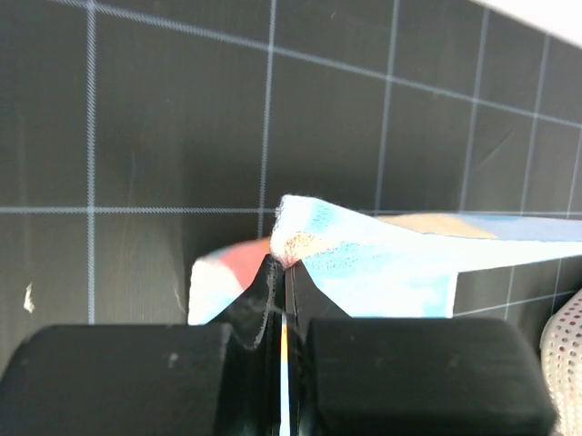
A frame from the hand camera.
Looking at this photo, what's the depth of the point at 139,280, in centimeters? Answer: It's 21.7 cm away.
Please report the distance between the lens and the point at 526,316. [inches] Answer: The point at 526,316 sits about 17.1 in away.
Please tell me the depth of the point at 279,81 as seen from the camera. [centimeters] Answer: Somewhere near 24.2 cm.
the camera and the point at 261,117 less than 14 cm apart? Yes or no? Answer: No.
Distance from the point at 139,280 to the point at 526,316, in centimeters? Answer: Best guess: 44.6 cm.
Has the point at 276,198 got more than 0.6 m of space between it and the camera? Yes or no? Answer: No.
